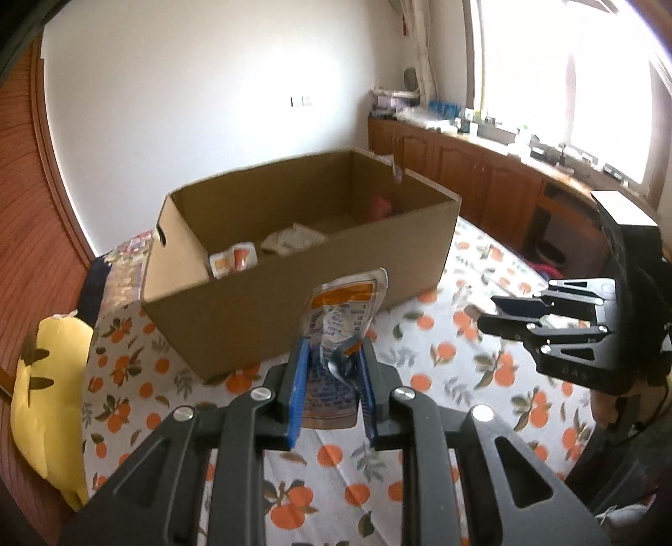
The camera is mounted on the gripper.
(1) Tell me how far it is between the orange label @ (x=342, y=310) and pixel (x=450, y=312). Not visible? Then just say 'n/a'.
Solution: 8.3 inches
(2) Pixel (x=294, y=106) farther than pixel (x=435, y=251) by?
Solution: 53.3 inches
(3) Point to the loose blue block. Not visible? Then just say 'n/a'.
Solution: n/a
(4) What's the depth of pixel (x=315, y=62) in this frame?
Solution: 56.8 inches
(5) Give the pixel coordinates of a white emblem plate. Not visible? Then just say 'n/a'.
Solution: n/a
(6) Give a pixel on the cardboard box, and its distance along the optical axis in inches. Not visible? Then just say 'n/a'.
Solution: (x=273, y=310), 8.0 inches
